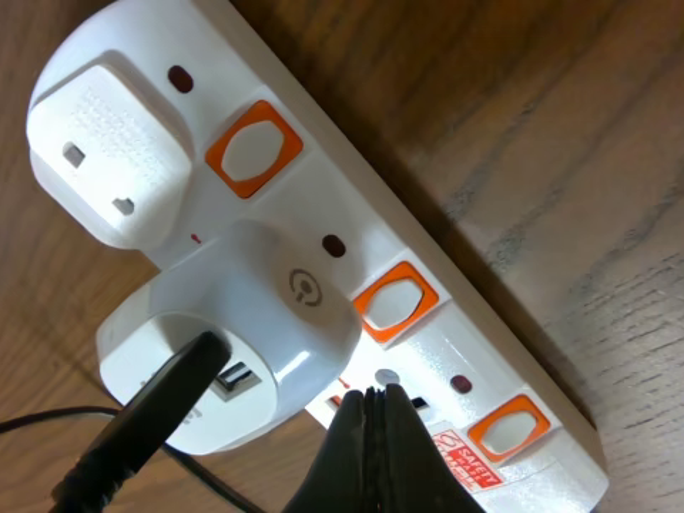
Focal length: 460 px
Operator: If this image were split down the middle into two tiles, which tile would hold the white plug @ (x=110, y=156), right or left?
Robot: left
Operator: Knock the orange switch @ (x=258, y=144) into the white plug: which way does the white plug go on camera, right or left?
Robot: left
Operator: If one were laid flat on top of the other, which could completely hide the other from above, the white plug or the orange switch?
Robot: the white plug
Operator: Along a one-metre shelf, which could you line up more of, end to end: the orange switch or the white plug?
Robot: the orange switch
